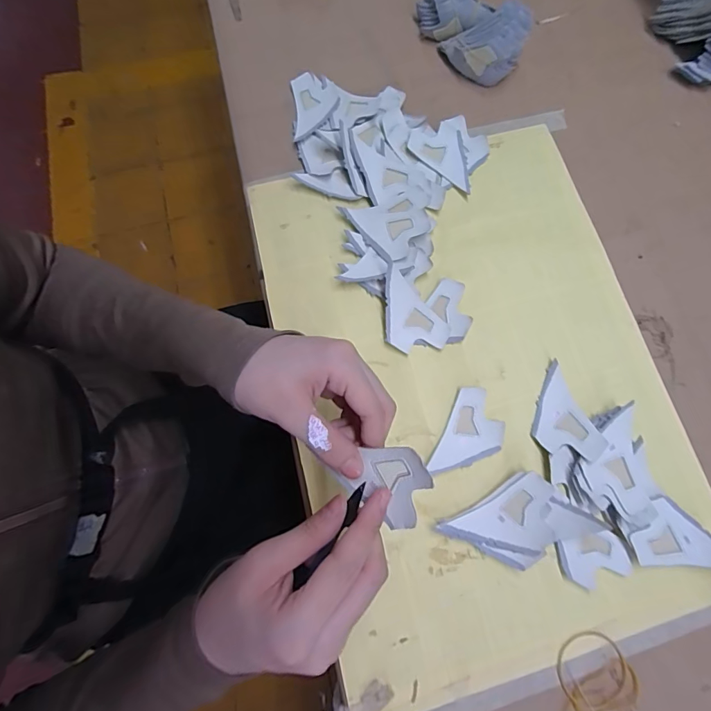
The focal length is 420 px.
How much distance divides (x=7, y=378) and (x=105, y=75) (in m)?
1.36

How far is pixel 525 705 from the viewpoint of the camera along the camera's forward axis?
32.5cm

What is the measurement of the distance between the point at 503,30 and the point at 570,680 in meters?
0.54

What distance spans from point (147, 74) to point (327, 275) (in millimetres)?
1226

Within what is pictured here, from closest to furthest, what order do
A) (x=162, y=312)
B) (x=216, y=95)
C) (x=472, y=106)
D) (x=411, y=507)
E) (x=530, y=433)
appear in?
(x=411, y=507) → (x=162, y=312) → (x=530, y=433) → (x=472, y=106) → (x=216, y=95)

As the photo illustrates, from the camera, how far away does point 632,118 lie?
386 mm

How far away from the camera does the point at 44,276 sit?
0.34 meters

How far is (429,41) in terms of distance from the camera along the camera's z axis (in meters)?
0.42

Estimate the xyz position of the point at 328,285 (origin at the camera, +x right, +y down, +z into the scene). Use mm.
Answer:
(-23, -67, 387)

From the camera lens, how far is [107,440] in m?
0.41

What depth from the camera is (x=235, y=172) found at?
4.041 feet

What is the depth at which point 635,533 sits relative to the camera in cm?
32.2

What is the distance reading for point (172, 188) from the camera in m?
1.25

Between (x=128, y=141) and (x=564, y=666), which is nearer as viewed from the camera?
(x=564, y=666)

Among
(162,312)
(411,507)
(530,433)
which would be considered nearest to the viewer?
(411,507)

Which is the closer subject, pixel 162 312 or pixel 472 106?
pixel 162 312

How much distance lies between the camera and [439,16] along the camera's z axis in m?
0.39

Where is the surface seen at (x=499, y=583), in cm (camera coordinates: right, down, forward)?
(11.3, 16.9, 33.8)

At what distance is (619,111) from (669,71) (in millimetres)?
85

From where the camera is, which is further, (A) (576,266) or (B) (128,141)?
(B) (128,141)

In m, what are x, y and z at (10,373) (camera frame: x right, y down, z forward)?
(-0.192, 0.006, 0.267)

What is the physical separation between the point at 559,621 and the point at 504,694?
0.06m

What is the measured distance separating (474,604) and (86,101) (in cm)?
152.5
